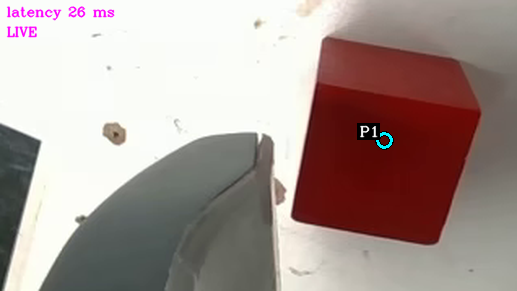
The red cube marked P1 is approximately 4.0 cm in width.
